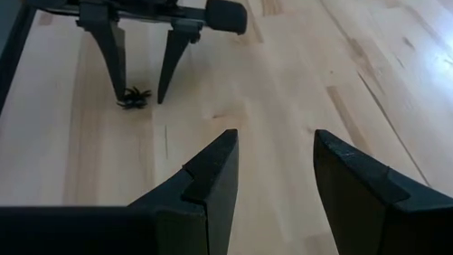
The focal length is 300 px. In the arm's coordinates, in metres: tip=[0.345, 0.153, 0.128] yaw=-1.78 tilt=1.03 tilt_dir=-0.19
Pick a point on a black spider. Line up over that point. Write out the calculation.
Black spider: at (135, 98)
Going straight down, the gripper lands at: (272, 238)
Gap right in the image ≈ -0.133 m
Gap up in the image ≈ 0.128 m
Image right, in the arm's axes = (cos(yaw), sin(yaw)) = (cos(-1.78), sin(-1.78)) = (-0.208, -0.978)
Image up, in the arm's axes = (-sin(yaw), cos(yaw)) = (0.978, -0.208)
Move = gap right · image right + gap up · image up = -0.133 · (-0.208, -0.978) + 0.128 · (0.978, -0.208) = (0.153, 0.103) m
Goal = tip + move = (0.345, 0.153) + (0.153, 0.103) = (0.498, 0.256) m
Distance to move = √(0.153² + 0.103²) = 0.184 m
Lined up to begin with (within 0.02 m)? 0.184 ≥ 0.02, so no
